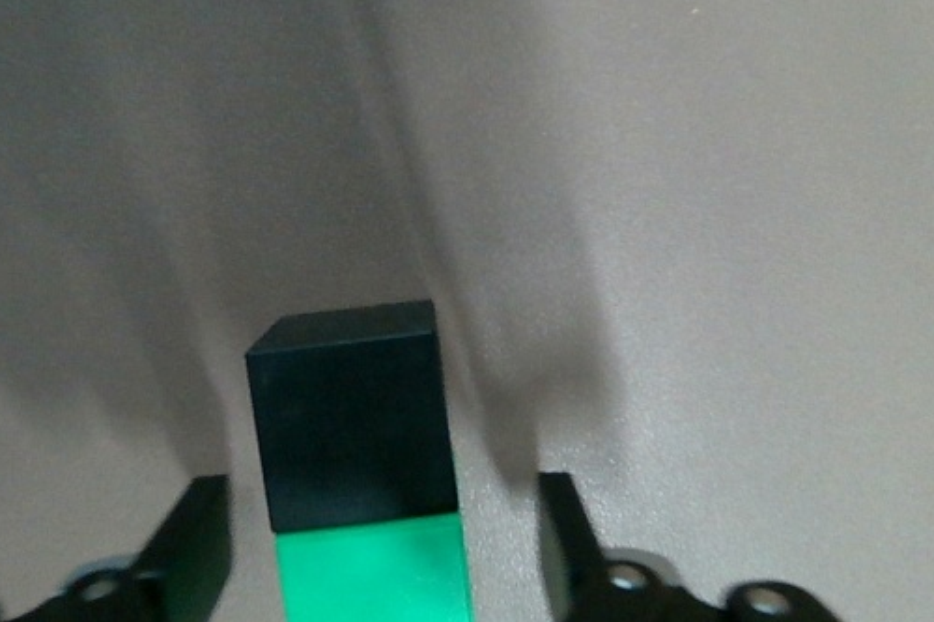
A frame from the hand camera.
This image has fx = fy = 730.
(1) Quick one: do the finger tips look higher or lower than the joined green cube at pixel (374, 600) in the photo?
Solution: Higher
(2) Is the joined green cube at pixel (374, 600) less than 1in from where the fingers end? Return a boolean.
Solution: False
